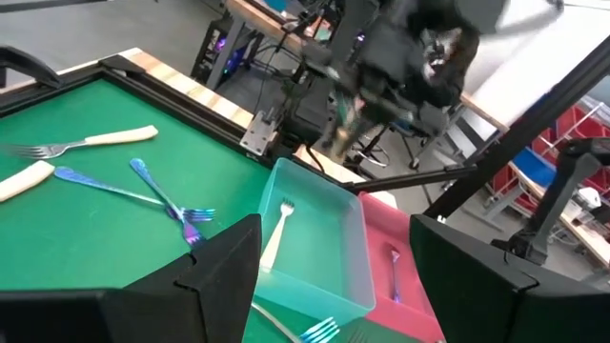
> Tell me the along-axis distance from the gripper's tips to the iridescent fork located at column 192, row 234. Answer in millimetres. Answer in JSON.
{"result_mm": 269}
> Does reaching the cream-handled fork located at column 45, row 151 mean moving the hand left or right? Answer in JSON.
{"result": "left"}
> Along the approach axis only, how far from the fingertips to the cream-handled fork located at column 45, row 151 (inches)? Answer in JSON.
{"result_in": 10.9}
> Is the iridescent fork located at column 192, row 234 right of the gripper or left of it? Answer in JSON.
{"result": "left"}
